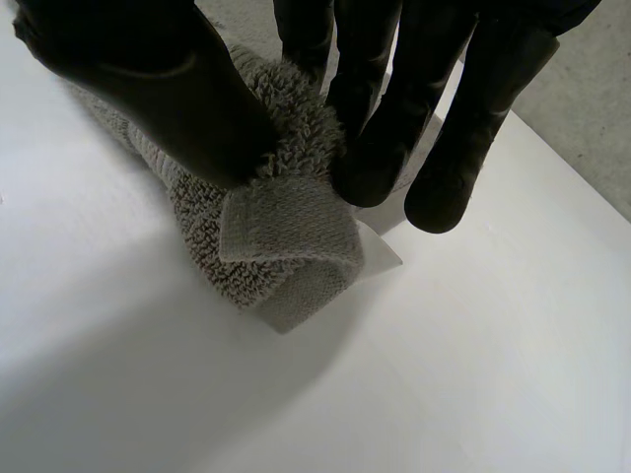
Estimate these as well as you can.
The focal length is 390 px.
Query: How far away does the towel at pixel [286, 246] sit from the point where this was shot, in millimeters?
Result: 113 millimeters
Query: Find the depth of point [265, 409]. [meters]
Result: 0.145 meters
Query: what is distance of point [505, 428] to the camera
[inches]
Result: 7.8 inches
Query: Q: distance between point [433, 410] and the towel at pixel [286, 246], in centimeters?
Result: 12.4 centimeters
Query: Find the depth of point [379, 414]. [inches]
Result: 6.6 inches
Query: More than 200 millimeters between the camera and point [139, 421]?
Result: No
